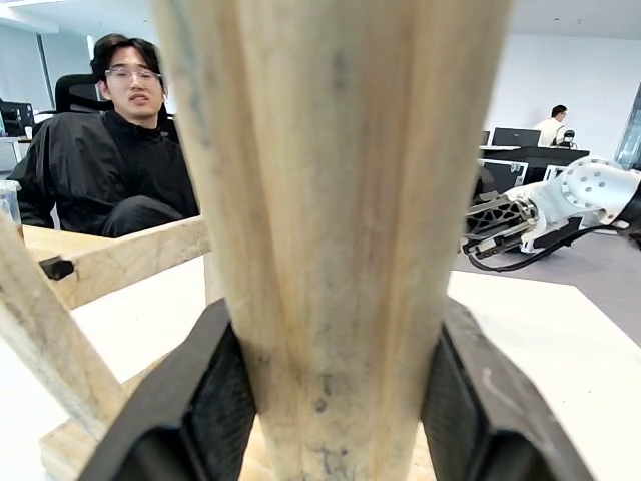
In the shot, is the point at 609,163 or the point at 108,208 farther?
the point at 108,208

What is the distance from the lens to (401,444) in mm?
78

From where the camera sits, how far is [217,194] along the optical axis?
54 mm

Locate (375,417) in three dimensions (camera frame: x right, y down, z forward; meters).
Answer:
(0.010, 0.036, 0.071)

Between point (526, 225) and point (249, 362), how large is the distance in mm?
371

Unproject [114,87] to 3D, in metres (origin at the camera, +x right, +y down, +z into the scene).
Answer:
(-0.657, -0.538, 0.924)

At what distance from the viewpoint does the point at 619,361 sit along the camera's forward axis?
0.343 m

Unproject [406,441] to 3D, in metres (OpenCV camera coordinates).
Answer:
(0.020, 0.046, 0.078)

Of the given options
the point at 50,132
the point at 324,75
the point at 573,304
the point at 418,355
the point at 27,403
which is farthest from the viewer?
the point at 50,132

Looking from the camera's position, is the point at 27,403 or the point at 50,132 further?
the point at 50,132

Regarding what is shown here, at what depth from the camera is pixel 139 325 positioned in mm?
341

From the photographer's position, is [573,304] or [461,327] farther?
[573,304]

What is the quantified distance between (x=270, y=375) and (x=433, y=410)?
3.7cm

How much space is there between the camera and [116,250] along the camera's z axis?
19.2cm

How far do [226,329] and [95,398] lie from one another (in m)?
0.100

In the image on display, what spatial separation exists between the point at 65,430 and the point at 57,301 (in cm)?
13.4

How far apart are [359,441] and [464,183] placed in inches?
2.49

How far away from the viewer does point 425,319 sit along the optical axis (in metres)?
0.061

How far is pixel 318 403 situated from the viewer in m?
0.069

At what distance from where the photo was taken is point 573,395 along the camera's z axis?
0.958ft

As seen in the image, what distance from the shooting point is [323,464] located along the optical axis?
0.257 ft

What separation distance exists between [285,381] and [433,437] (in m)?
0.035

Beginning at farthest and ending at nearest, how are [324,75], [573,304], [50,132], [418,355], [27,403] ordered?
[50,132] → [573,304] → [27,403] → [418,355] → [324,75]
